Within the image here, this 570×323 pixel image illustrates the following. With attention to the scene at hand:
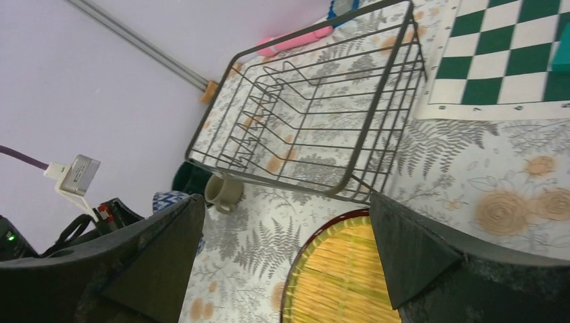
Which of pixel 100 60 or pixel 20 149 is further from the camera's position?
pixel 100 60

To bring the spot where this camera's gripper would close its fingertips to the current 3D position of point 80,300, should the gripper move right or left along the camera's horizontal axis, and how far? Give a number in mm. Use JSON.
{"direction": "left", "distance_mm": 44}

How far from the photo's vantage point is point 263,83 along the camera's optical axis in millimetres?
732

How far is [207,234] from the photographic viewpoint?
24.21 inches

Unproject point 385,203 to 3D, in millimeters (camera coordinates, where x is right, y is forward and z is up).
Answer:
(43, 127, -17)

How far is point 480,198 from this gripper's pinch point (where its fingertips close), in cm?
24.4

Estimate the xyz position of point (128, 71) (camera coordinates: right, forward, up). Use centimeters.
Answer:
(-46.3, 83.6, 27.0)

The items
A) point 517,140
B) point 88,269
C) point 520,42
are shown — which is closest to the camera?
point 88,269

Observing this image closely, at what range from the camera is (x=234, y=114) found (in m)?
0.767

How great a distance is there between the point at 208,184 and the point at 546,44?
1.800 ft

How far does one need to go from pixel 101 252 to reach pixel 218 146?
0.700m

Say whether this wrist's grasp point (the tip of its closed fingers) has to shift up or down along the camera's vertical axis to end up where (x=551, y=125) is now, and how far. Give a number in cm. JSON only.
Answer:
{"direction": "up", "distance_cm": 5.6}

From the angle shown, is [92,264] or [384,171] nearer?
[92,264]

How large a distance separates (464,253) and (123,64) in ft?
3.181

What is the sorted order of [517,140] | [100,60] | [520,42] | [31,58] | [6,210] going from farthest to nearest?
[100,60], [31,58], [6,210], [520,42], [517,140]

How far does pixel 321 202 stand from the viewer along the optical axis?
43.6cm

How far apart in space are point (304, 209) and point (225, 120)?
43.3 cm

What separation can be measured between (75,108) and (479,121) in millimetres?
871

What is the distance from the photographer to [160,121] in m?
0.892

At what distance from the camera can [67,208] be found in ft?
2.312

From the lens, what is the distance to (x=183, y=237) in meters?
0.120

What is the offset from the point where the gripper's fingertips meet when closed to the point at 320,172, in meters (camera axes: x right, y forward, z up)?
(0.054, 0.312, 0.006)

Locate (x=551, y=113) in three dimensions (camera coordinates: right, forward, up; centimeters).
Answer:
(25.7, 28.0, 5.0)

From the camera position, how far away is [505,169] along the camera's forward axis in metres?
0.288

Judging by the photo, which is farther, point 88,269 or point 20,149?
point 20,149

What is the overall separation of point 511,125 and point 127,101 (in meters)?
0.884

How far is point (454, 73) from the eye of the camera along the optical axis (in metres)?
0.369
